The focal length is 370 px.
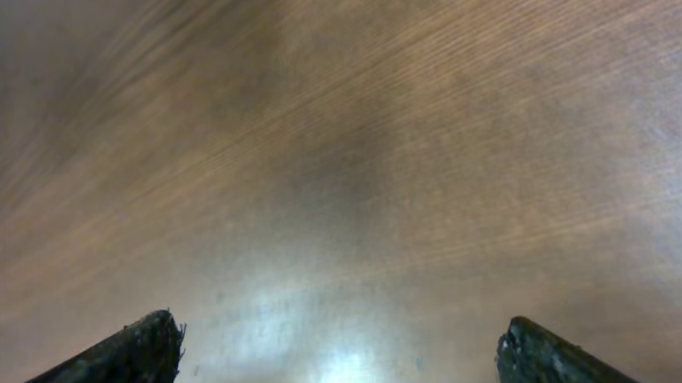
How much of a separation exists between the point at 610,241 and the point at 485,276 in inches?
2.19

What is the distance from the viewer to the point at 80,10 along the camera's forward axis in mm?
266

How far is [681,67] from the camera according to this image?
13.4cm

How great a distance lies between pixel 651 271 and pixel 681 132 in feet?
0.19

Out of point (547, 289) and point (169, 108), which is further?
point (169, 108)

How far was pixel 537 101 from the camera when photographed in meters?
0.16

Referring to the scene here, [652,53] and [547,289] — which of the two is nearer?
[652,53]

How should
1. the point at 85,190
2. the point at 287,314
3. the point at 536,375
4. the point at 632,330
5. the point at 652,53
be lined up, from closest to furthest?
1. the point at 536,375
2. the point at 652,53
3. the point at 632,330
4. the point at 287,314
5. the point at 85,190

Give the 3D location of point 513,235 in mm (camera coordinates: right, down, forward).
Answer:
(81, 21, 174)

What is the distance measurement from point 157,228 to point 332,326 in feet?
0.51

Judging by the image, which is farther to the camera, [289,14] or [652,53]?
[289,14]

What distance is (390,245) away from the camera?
203mm

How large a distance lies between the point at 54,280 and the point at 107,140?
0.20 metres

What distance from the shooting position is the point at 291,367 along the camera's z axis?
10.21 inches

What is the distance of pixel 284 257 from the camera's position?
0.24 meters

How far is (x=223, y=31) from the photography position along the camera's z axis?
0.22 meters

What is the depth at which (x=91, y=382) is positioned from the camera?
0.06 meters

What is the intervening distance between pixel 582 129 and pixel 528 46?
0.133 ft

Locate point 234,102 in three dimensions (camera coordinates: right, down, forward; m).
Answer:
(-0.064, -0.054, 0.225)

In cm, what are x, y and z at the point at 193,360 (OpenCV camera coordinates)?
(-12.3, 14.1, 30.8)

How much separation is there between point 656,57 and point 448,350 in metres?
0.16

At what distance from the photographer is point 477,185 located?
6.90 inches

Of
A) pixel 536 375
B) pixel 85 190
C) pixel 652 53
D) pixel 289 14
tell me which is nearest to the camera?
pixel 536 375
